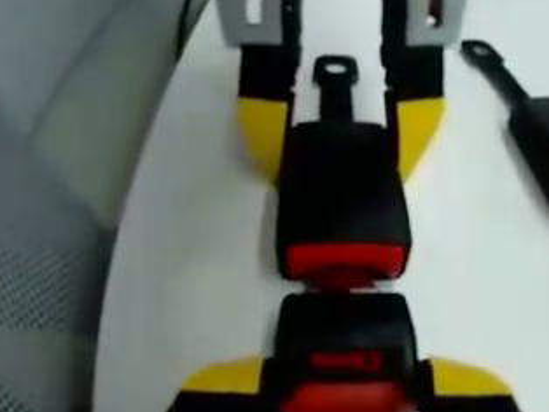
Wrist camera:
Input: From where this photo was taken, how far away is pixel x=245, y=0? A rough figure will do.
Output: About 12 cm
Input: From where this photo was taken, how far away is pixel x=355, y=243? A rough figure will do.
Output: About 13 cm
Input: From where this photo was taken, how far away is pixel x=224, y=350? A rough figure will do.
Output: About 14 cm
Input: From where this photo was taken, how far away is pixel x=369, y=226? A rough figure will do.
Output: About 13 cm
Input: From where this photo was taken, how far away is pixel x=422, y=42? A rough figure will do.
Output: About 12 cm
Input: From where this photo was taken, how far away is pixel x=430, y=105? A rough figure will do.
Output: About 14 cm
